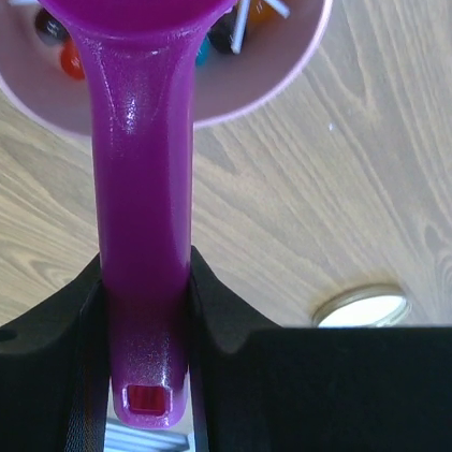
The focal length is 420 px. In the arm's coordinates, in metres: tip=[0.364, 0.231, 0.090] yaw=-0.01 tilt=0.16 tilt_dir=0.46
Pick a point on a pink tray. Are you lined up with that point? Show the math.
Pink tray: at (232, 84)
Where the gripper would land: (150, 252)
Offset right in the image ≈ 0.038 m
Offset up in the image ≈ 0.038 m
Image right, in the arm's axes = (cos(yaw), sin(yaw)) = (cos(-0.01), sin(-0.01)) = (1.000, -0.010)
Image up, in the arm's axes = (-sin(yaw), cos(yaw)) = (0.010, 1.000)
Move = offset right × image right + offset up × image up = 0.038 × (1.000, -0.010) + 0.038 × (0.010, 1.000) = (0.038, 0.038) m
Target = tip + move = (0.364, 0.231) + (0.038, 0.038) = (0.402, 0.269) m
Length of the move = √(0.038² + 0.038²) = 0.054 m
Lined up (within 0.02 m)? 0.054 ≥ 0.02, so no
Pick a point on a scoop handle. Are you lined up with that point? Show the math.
Scoop handle: at (139, 78)
Where the gripper would land: (150, 252)
Offset right in the image ≈ -0.002 m
Offset up in the image ≈ 0.076 m
Image right, in the arm's axes = (cos(yaw), sin(yaw)) = (cos(-0.01), sin(-0.01)) = (1.000, -0.010)
Image up, in the arm's axes = (-sin(yaw), cos(yaw)) = (0.010, 1.000)
Move = offset right × image right + offset up × image up = -0.002 × (1.000, -0.010) + 0.076 × (0.010, 1.000) = (-0.001, 0.076) m
Target = tip + move = (0.364, 0.231) + (-0.001, 0.076) = (0.363, 0.307) m
Length of the move = √((-0.001)² + 0.076²) = 0.076 m
Lined up (within 0.02 m)? 0.076 ≥ 0.02, so no
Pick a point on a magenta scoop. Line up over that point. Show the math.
Magenta scoop: at (136, 0)
Where the gripper would land: (150, 252)
Offset right in the image ≈ 0.000 m
Offset up in the image ≈ 0.089 m
Image right, in the arm's axes = (cos(yaw), sin(yaw)) = (cos(-0.01), sin(-0.01)) = (1.000, -0.010)
Image up, in the arm's axes = (-sin(yaw), cos(yaw)) = (0.010, 1.000)
Move = offset right × image right + offset up × image up = 0.000 × (1.000, -0.010) + 0.089 × (0.010, 1.000) = (0.001, 0.089) m
Target = tip + move = (0.364, 0.231) + (0.001, 0.089) = (0.365, 0.320) m
Length of the move = √(0.001² + 0.089²) = 0.089 m
Lined up before the move (within 0.02 m)? 0.089 ≥ 0.02, so no
